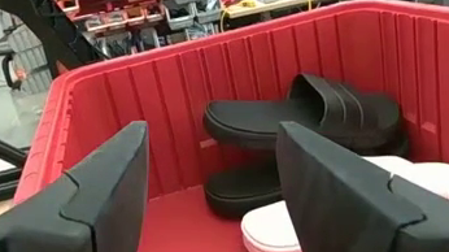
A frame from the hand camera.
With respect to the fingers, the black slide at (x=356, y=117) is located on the right.
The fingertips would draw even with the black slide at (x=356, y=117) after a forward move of 325 mm.
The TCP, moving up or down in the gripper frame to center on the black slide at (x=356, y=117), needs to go 165 mm down.
